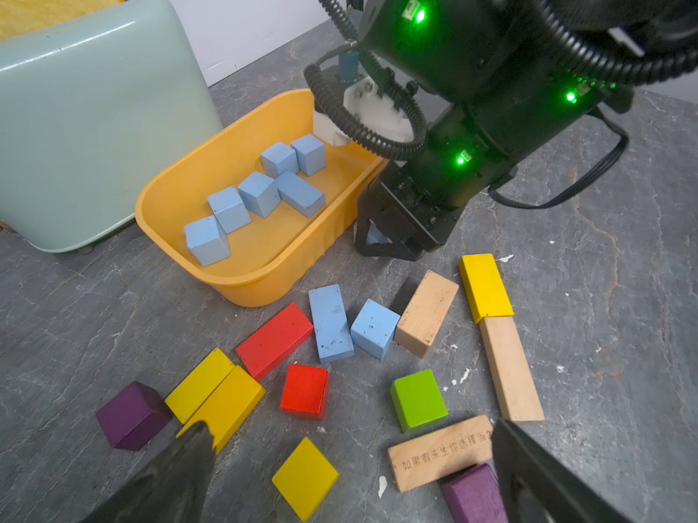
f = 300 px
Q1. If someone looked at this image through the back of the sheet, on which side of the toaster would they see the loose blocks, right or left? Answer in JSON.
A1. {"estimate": "left"}

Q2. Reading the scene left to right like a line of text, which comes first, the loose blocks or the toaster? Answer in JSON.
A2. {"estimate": "the toaster"}

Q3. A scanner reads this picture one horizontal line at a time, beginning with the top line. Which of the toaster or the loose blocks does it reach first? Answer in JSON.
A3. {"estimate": "the toaster"}

